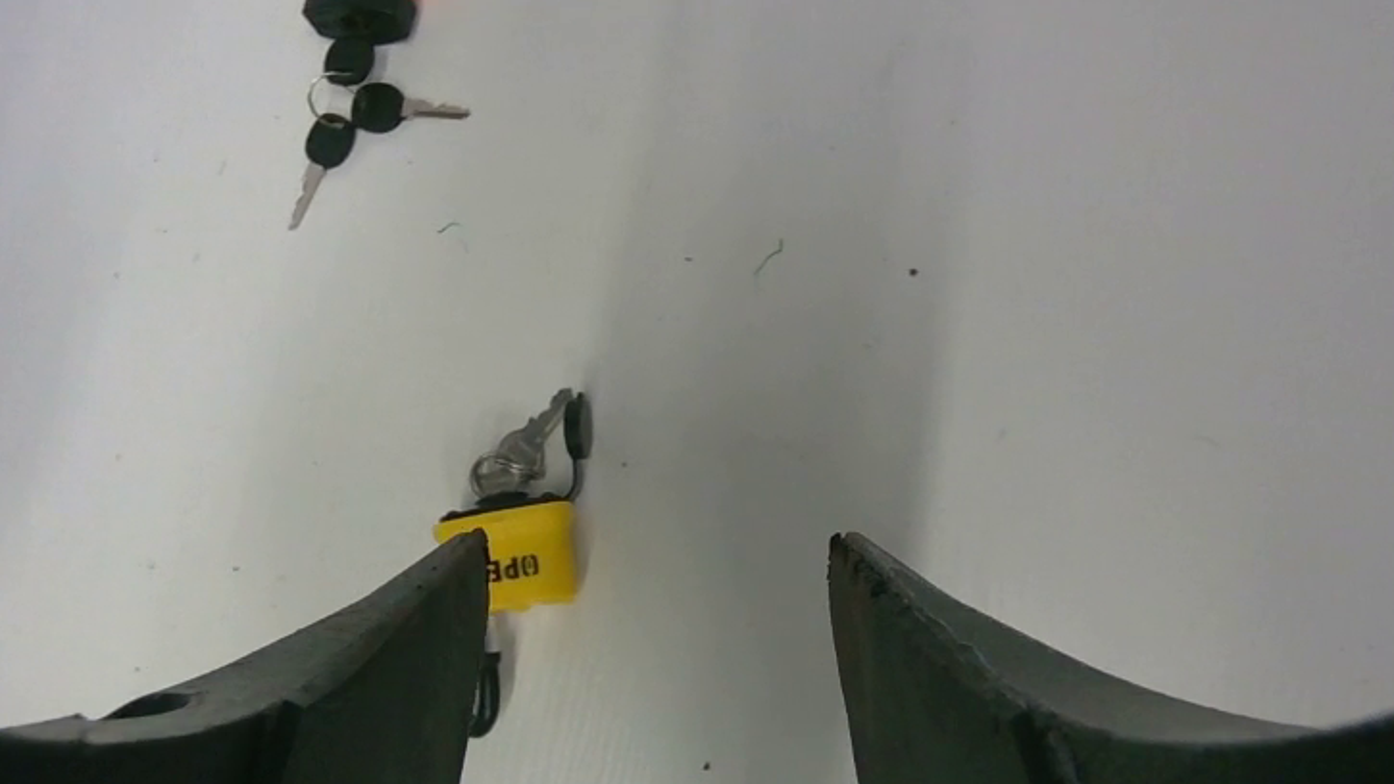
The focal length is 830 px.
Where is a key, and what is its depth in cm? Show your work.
Position in the image: (331, 135)
Opposite edges: (290, 220), (342, 117)
Size in the image = sqrt((342 - 290)^2 + (220 - 117)^2) = 115 px
Physical size: about 5.1 cm
Distance from the camera = focal length * physical size / size in the image = 830 * 5.1 / 115 = 36.8 cm
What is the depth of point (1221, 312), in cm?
27.8
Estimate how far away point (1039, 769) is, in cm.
6.5
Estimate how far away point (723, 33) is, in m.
0.335
